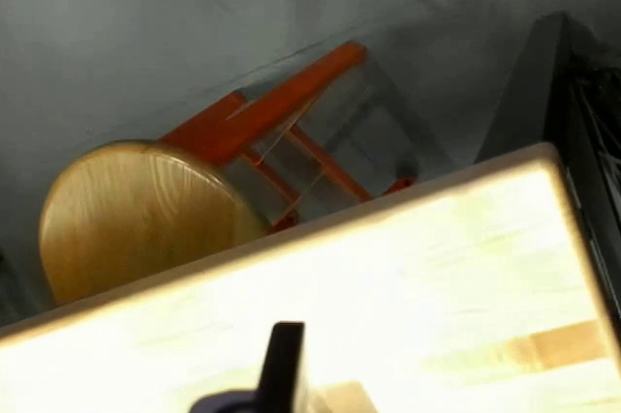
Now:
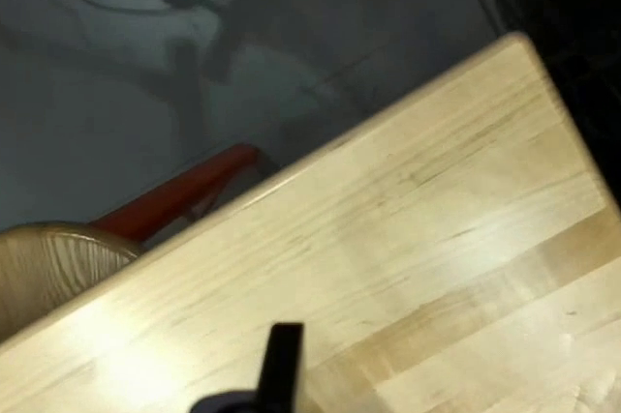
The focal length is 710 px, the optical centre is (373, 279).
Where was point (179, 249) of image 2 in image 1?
[236, 273]
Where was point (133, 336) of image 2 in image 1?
[194, 329]
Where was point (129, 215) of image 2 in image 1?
[226, 134]
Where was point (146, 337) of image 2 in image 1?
[204, 332]
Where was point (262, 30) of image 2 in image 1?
out of view
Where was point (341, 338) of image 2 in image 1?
[357, 367]
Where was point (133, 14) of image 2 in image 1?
out of view
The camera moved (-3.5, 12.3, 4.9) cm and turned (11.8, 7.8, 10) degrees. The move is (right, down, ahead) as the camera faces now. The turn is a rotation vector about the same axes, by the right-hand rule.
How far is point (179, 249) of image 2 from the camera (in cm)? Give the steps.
Match in image 1: (236, 273)
Lens distortion: small
With the camera's turn undone = (236, 273) rotated by (-11.8, -7.8, -10) degrees = (142, 458)
Shift in y = 458 - 249 = 209 px
Pixels from centre = 458 - 279 = 179 px
Depth = (focal length * move down - pixels from centre * move ahead) / shift = (710 * 12.3 - 179 * 4.9) / 209 = (8733 - 877.1) / 209 = 7855.9 / 209 = 37.6 cm
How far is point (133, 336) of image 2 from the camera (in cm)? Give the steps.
Match in image 1: (194, 329)
Lens distortion: small
With the camera's turn undone = (194, 329) rotated by (-11.8, -7.8, -10) degrees = (103, 528)
Shift in y = 528 - 336 = 192 px
Pixels from centre = 528 - 279 = 249 px
Depth = (focal length * move down - pixels from centre * move ahead) / shift = (710 * 12.3 - 249 * 4.9) / 192 = (8733 - 1220.1) / 192 = 7512.9 / 192 = 39.1 cm
